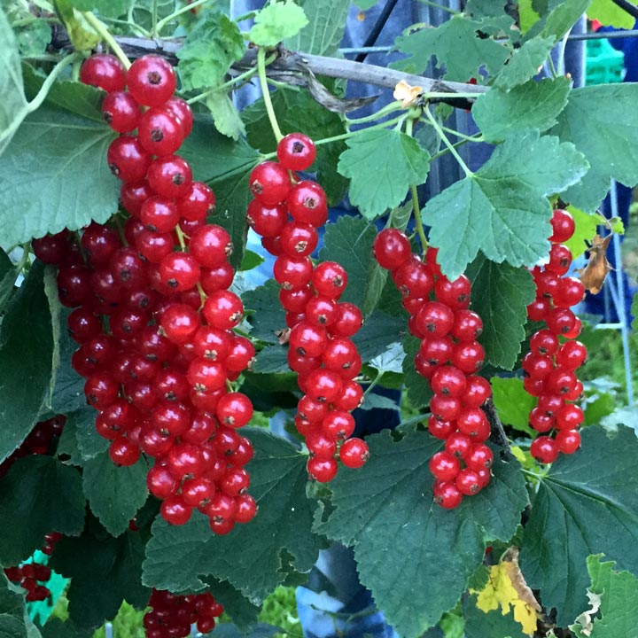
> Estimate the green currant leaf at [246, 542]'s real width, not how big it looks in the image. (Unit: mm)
57 mm
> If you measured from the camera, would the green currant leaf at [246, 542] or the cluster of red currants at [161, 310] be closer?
the cluster of red currants
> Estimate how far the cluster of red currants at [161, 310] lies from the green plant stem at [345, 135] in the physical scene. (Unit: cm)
6.2 cm
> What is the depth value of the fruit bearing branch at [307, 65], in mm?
281 mm
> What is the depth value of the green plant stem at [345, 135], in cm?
28.9 cm
